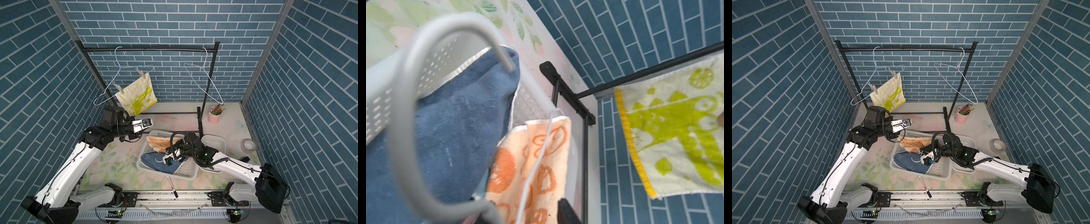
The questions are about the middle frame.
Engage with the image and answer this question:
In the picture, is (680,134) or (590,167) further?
(590,167)

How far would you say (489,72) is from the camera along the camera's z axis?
210 millimetres

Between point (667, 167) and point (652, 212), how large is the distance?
0.245m

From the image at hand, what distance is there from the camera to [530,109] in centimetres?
27.2

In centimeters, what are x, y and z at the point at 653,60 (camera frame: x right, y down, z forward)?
(39.9, -18.4, 71.8)

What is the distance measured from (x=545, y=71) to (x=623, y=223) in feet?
1.630

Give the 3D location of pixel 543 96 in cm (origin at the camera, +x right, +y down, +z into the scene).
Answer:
(-0.4, -2.2, 26.7)

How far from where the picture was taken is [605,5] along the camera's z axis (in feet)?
1.878

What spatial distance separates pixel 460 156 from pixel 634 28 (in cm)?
66.3

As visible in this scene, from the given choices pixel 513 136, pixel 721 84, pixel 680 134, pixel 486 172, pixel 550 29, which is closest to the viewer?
pixel 486 172

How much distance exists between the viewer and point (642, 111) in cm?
38.0

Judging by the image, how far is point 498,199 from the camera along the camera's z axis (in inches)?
7.16

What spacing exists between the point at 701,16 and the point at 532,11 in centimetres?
50.4

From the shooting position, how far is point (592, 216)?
0.546m

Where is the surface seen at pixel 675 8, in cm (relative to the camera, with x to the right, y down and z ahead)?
(37.8, -28.7, 56.6)

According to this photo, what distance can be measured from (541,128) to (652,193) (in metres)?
0.347

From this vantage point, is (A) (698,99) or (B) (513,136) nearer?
(B) (513,136)

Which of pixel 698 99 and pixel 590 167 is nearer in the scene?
pixel 698 99

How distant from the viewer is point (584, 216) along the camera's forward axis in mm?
491

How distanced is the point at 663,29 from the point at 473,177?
707 millimetres

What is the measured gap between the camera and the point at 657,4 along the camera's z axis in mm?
561

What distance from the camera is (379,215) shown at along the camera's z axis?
0.150 meters

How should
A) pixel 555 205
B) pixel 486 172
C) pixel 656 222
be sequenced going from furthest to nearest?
pixel 656 222, pixel 486 172, pixel 555 205
